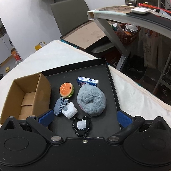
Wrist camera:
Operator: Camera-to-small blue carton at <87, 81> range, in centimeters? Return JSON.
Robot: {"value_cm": 31.4}
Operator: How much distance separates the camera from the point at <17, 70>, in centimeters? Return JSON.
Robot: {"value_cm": 61.0}
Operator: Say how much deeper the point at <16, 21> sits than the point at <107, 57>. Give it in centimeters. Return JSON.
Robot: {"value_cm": 33.9}
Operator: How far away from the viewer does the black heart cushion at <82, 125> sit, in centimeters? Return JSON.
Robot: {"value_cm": 26.6}
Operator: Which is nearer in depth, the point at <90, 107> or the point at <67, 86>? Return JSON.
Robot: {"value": "point at <90, 107>"}
